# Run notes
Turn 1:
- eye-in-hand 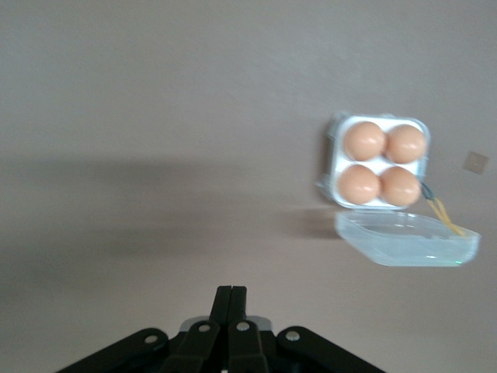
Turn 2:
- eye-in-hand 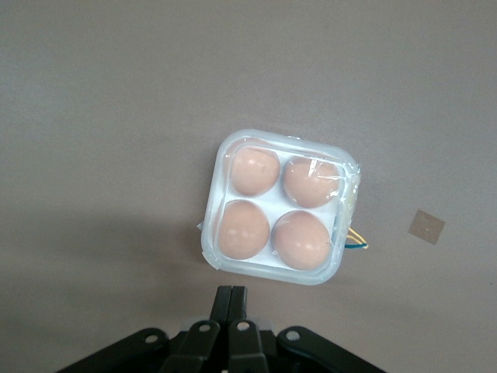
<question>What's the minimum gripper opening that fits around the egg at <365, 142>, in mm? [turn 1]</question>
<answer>The estimated width of the egg at <365, 142> is 42 mm.</answer>
